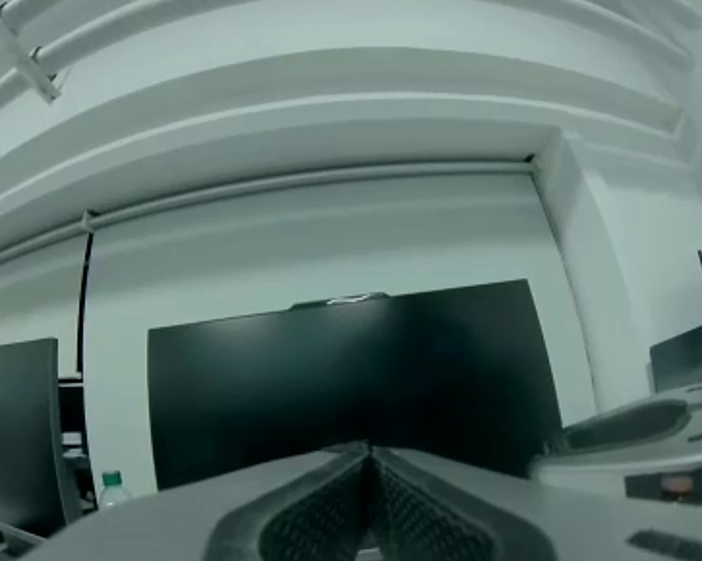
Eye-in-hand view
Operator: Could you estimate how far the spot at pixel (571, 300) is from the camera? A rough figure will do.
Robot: Approximately 0.86 meters
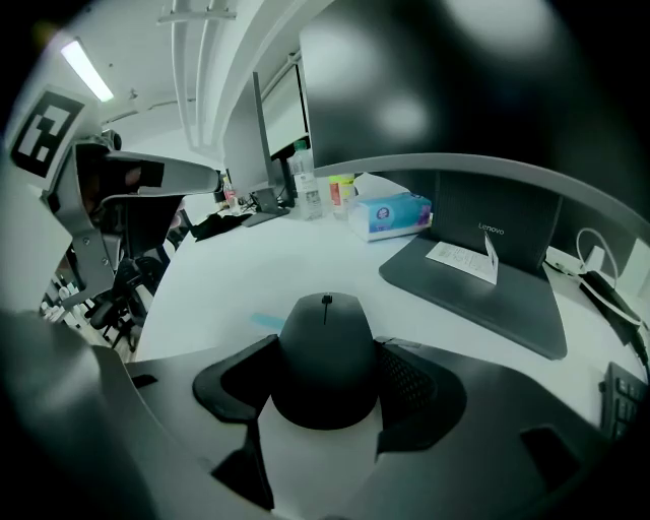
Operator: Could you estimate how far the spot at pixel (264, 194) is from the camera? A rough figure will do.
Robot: Approximately 0.59 meters
